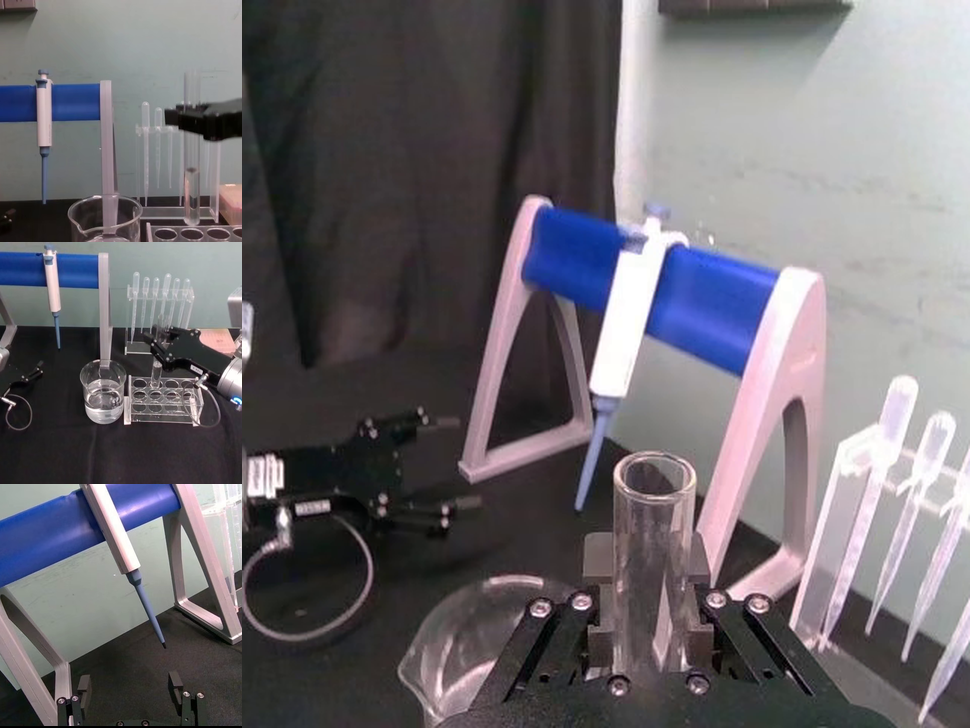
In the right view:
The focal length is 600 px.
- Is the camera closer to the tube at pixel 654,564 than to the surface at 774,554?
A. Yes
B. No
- A
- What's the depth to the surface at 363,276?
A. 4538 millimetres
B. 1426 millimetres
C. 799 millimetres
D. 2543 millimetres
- C
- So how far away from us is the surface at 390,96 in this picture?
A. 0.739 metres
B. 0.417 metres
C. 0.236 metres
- A
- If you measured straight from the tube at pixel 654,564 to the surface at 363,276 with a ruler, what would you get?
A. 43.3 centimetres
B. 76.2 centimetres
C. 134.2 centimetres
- B
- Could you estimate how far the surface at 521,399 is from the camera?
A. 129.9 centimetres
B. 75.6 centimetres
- B
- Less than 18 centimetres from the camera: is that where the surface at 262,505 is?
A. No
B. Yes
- A
